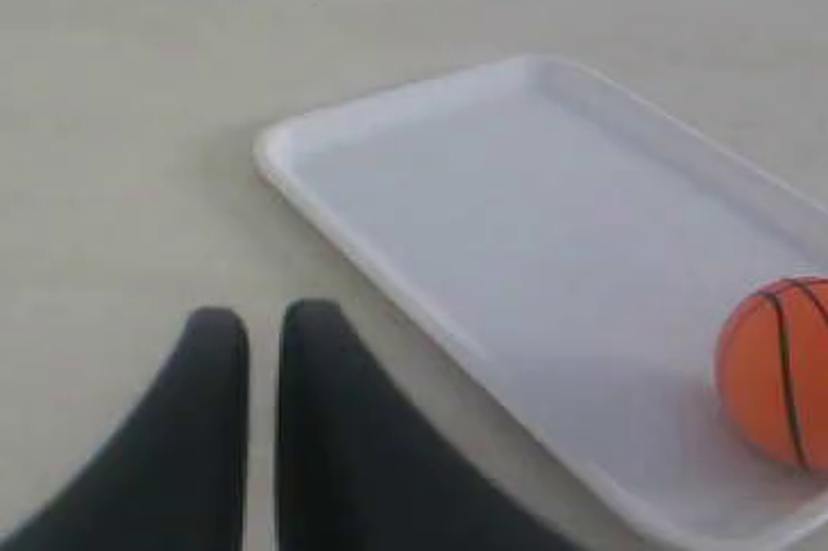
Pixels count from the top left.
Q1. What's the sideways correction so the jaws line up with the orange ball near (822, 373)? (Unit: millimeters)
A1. 166 millimeters to the right.

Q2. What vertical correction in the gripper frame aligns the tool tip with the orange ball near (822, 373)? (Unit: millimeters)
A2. 114 millimeters down.

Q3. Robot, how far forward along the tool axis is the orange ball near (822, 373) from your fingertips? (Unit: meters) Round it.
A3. 0.19 meters.

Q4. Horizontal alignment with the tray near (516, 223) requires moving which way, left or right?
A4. Right.

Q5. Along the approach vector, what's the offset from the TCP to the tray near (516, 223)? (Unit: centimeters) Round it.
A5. 33 centimeters.

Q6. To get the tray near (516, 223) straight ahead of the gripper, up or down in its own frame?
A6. Down.

